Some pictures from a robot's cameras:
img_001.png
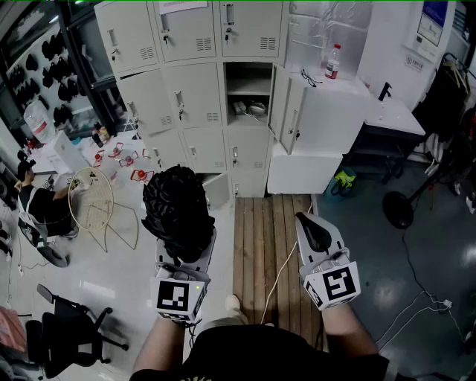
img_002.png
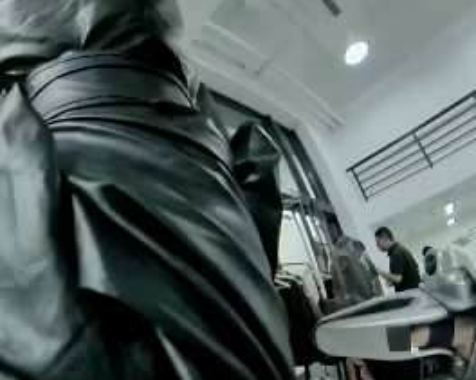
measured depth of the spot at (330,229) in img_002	16.4 ft
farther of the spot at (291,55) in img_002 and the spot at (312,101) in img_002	the spot at (312,101) in img_002
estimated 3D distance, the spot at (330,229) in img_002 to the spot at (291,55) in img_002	9.7 ft
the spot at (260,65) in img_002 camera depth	16.4 ft
